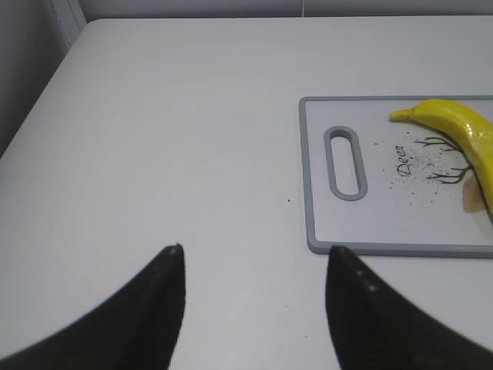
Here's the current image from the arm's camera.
Question: Is the gripper opening of 3 cm wide enough to fit around the handle?
Answer: No.

Question: Across the image, toward the banana, which way does the handle need to go? Left or right?
Answer: Right.

Question: Compared to the cutting board located at column 382, row 196, is the banana down or up on screen?
Answer: Up.

Question: In image coordinates, must the cutting board located at column 382, row 196 move up or down to reach the handle?
Answer: Up.

